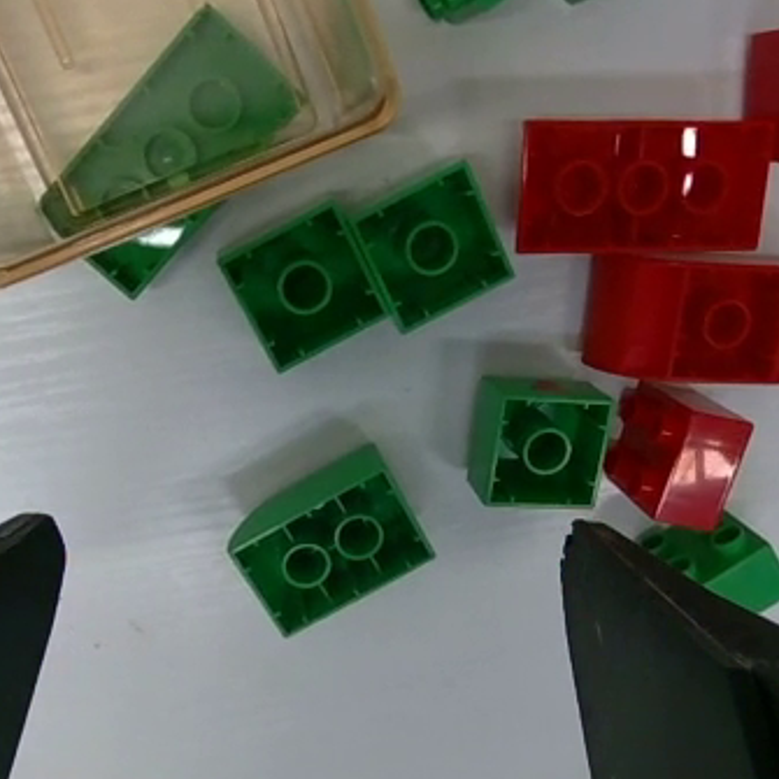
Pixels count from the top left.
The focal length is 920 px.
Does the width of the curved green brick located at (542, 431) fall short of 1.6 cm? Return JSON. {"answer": false}
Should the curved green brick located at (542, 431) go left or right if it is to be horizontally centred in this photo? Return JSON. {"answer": "left"}
